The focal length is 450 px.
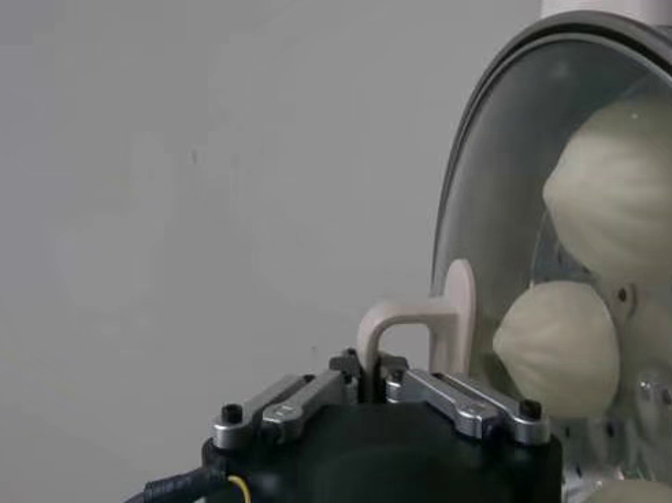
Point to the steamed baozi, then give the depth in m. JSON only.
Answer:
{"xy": [641, 183], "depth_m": 0.170}

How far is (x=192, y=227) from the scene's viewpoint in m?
0.517

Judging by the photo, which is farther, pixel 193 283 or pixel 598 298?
pixel 193 283

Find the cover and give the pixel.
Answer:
[504,178]

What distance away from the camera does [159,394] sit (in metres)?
0.540

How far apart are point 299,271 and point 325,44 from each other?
252 mm

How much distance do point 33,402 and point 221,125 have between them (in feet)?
1.324

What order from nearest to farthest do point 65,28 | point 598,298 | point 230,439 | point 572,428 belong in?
1. point 230,439
2. point 598,298
3. point 572,428
4. point 65,28

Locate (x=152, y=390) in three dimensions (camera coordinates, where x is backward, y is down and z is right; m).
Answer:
(-0.539, 0.167, -0.220)

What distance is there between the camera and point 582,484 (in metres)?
0.257

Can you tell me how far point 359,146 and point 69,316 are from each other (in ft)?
1.285

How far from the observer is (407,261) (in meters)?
0.521

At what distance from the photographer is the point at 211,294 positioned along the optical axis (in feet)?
1.724

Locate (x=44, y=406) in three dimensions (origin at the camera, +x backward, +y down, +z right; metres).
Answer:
(-0.542, 0.188, -0.353)

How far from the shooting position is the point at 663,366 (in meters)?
0.196

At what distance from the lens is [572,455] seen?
268 millimetres

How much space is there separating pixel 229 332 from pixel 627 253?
0.436 meters

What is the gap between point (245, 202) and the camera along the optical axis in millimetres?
513

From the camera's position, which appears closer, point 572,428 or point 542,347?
point 542,347
